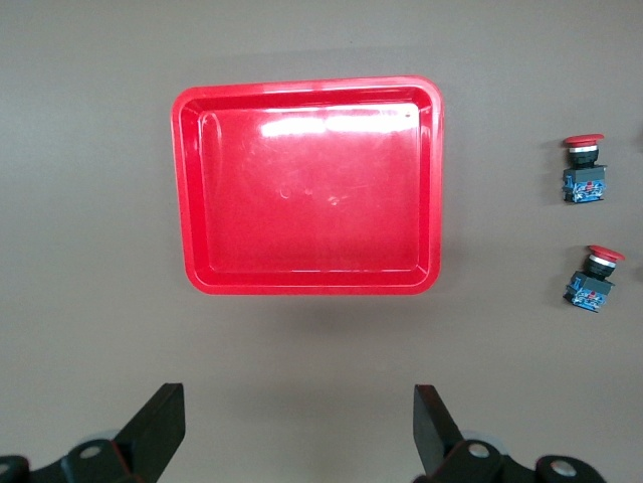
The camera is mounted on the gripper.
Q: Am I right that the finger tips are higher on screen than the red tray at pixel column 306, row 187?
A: No.
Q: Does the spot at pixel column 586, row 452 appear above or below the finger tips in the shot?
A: Below.
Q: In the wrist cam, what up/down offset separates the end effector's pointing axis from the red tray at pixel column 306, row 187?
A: Up by 4.2 in.
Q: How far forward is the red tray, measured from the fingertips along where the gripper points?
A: 14.2 in.
